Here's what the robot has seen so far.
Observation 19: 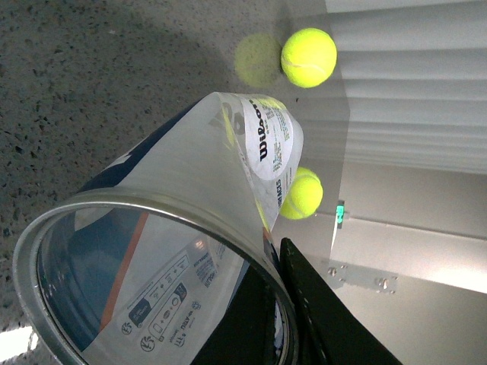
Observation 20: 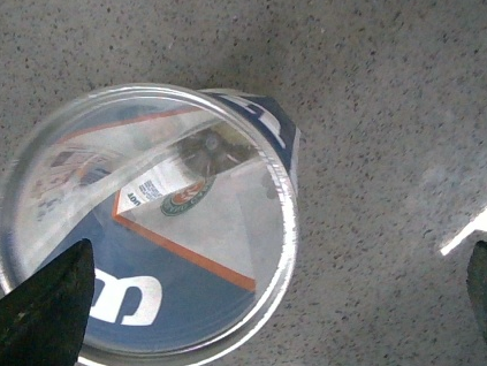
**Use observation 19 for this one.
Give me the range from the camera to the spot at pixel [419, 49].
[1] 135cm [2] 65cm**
[2] 65cm

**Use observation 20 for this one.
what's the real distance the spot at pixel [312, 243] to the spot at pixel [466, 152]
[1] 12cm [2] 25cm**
[1] 12cm

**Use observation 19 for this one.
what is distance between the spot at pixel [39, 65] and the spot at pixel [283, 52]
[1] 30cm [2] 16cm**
[1] 30cm

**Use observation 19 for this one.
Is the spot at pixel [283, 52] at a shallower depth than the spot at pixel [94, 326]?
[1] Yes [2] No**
[2] No

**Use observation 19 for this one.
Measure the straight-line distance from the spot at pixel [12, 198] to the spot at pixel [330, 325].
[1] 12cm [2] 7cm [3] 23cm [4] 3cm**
[1] 12cm

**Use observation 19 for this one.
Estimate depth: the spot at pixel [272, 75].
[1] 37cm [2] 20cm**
[1] 37cm

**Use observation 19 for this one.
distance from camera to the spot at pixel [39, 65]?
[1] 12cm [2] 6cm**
[1] 12cm

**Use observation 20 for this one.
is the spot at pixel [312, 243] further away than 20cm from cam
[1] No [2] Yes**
[2] Yes

